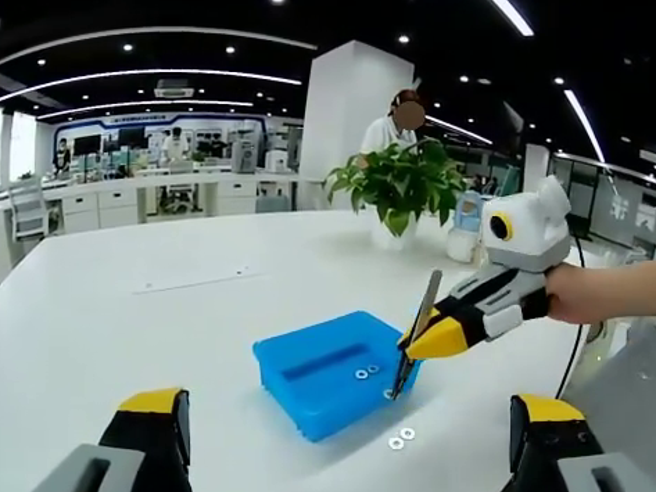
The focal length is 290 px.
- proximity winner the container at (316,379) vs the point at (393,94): the container at (316,379)
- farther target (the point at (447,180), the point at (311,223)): the point at (311,223)
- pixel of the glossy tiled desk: no glossy tiled desk in this image
